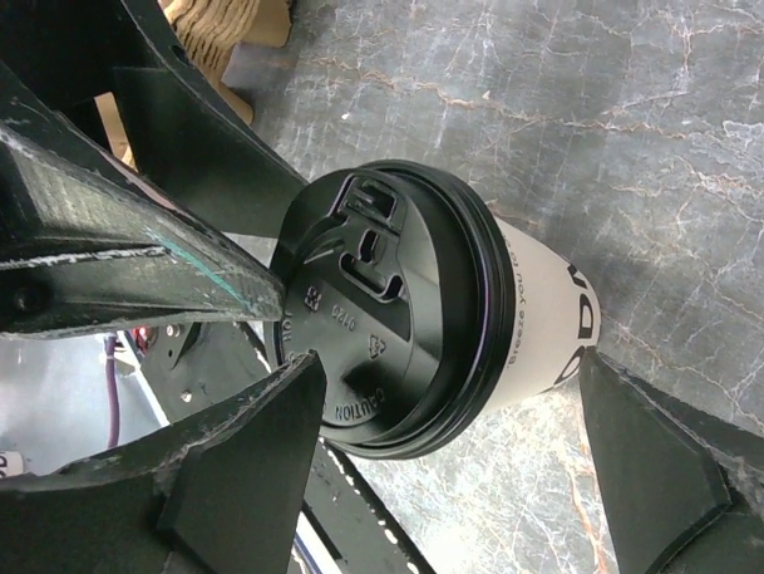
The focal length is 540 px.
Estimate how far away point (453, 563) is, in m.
0.27
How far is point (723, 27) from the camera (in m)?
0.21
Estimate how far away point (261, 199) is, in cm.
20.3
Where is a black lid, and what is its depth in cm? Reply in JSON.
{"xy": [390, 264], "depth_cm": 14.4}
